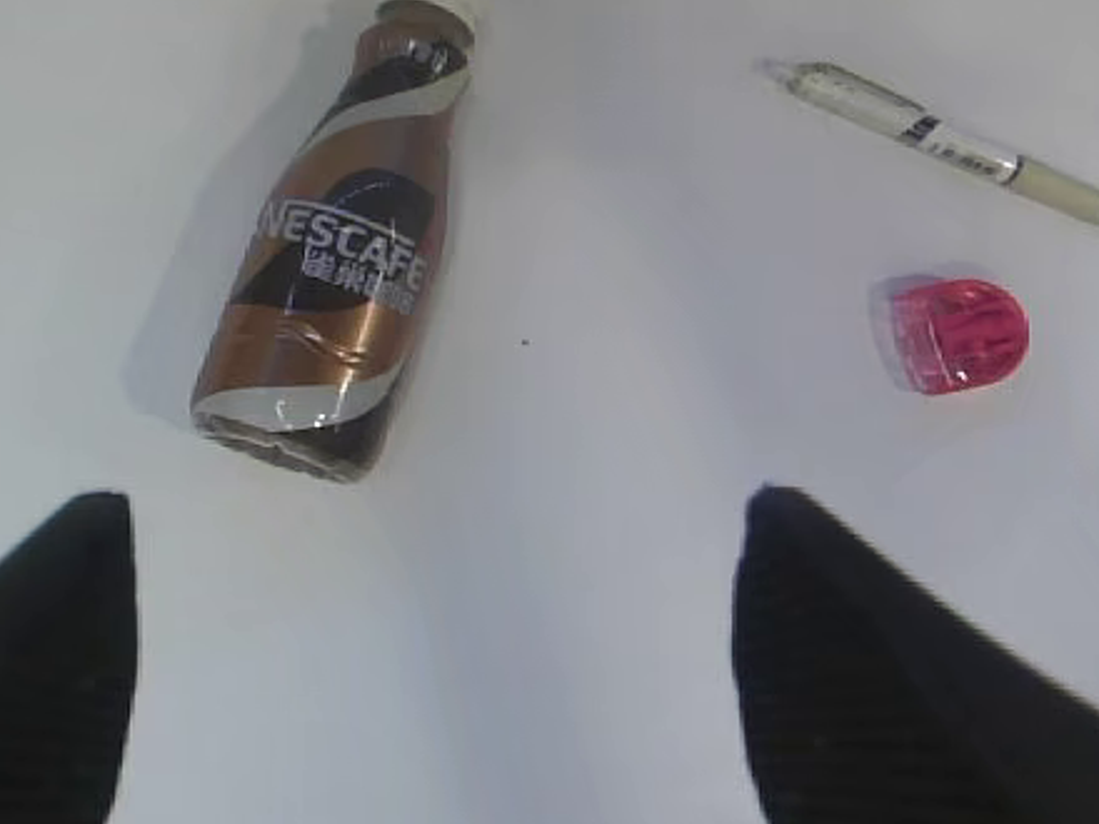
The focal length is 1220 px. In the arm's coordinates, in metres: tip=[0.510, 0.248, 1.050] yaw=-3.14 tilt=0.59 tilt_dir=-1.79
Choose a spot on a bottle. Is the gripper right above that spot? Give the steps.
Bottle: at (310, 350)
Spot straight below the gripper: (294, 529)
Error right in the image ≈ 0.000 m
Error up in the image ≈ 0.049 m
Image right, in the arm's axes = (cos(yaw), sin(yaw)) = (cos(-3.14), sin(-3.14)) = (-1.000, -0.002)
Image up, in the arm's axes = (-sin(yaw), cos(yaw)) = (0.002, -1.000)
Move = error right × image right + error up × image up = 0.000 × (-1.000, -0.002) + 0.049 × (0.002, -1.000) = (0.000, -0.049) m
New position = tip + move = (0.510, 0.248) + (0.000, -0.049) = (0.510, 0.199) m
Length of the move = √(0.000² + (-0.049)²) = 0.049 m
Lined up (within 0.02 m)? 0.049 ≥ 0.02, so no
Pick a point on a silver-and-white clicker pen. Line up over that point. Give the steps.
Silver-and-white clicker pen: at (823, 83)
Spot straight below the gripper: (294, 529)
Error right in the image ≈ 0.181 m
Error up in the image ≈ 0.157 m
Image right, in the arm's axes = (cos(yaw), sin(yaw)) = (cos(-3.14), sin(-3.14)) = (-1.000, -0.002)
Image up, in the arm's axes = (-sin(yaw), cos(yaw)) = (0.002, -1.000)
Move = error right × image right + error up × image up = 0.181 × (-1.000, -0.002) + 0.157 × (0.002, -1.000) = (-0.181, -0.157) m
New position = tip + move = (0.510, 0.248) + (-0.181, -0.157) = (0.329, 0.091) m
Length of the move = √((-0.181)² + (-0.157)²) = 0.240 m
Lined up before moving (within 0.02 m)? 0.240 ≥ 0.02, so no
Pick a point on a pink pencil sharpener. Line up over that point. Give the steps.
Pink pencil sharpener: at (960, 333)
Spot straight below the gripper: (294, 529)
Error right in the image ≈ 0.222 m
Error up in the image ≈ 0.068 m
Image right, in the arm's axes = (cos(yaw), sin(yaw)) = (cos(-3.14), sin(-3.14)) = (-1.000, -0.002)
Image up, in the arm's axes = (-sin(yaw), cos(yaw)) = (0.002, -1.000)
Move = error right × image right + error up × image up = 0.222 × (-1.000, -0.002) + 0.068 × (0.002, -1.000) = (-0.222, -0.068) m
New position = tip + move = (0.510, 0.248) + (-0.222, -0.068) = (0.288, 0.180) m
Length of the move = √((-0.222)² + (-0.068)²) = 0.232 m
Lined up before moving (within 0.02 m)? 0.232 ≥ 0.02, so no
